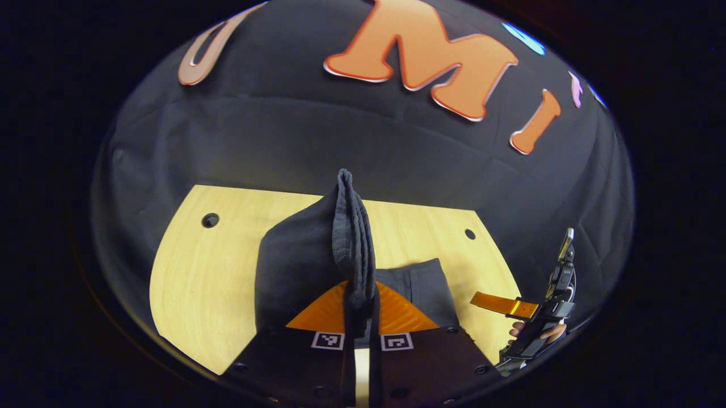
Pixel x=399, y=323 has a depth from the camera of 6.9 centimetres.
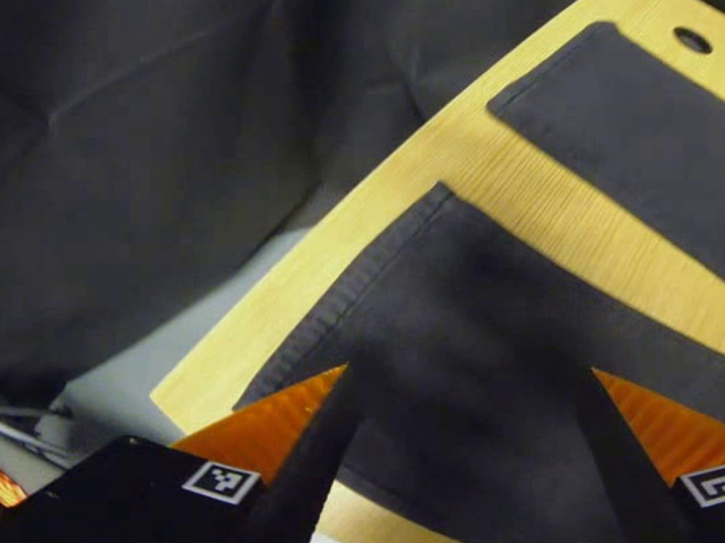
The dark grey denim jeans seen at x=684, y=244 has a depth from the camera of 23.1 centimetres.
